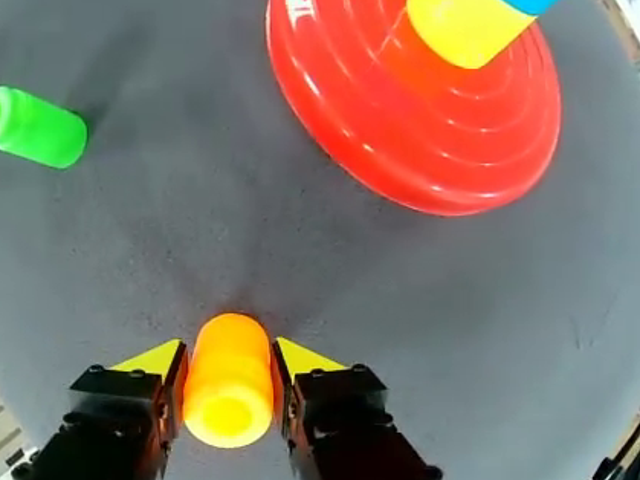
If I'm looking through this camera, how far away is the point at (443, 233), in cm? 14.4 cm
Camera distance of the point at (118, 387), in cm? 6.3 cm
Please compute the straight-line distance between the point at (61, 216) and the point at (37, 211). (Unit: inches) 0.7 in
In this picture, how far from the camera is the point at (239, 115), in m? 0.127 m
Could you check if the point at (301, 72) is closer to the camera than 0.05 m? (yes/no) no
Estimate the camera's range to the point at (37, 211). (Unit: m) 0.114 m
